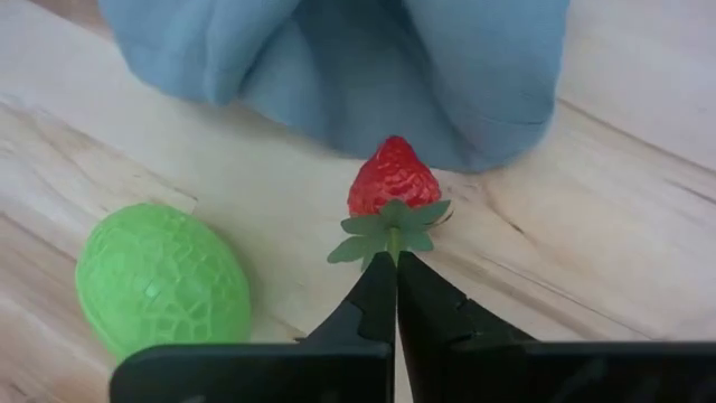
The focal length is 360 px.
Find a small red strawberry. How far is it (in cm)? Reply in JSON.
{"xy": [396, 208], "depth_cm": 11.3}
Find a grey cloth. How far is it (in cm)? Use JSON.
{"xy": [262, 55], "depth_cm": 11.9}
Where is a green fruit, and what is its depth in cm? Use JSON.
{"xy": [162, 286], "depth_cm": 11.0}
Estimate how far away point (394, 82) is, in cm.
14.1
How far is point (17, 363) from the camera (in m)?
0.169
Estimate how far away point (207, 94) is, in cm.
12.4
